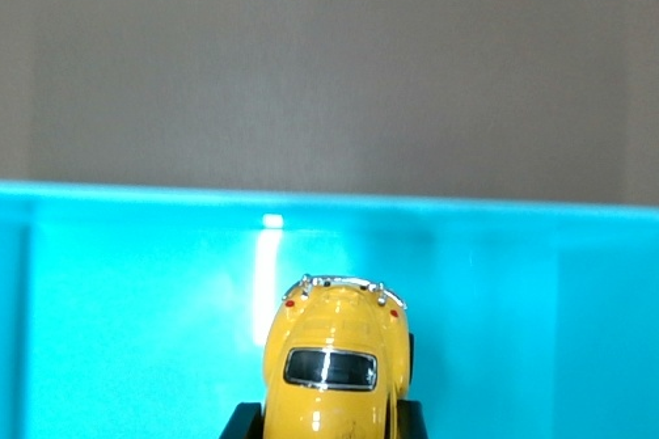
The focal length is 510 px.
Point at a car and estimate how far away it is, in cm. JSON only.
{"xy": [330, 430], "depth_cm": 13.4}
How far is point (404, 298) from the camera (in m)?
0.275
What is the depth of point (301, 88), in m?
0.279
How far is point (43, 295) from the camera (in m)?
0.278
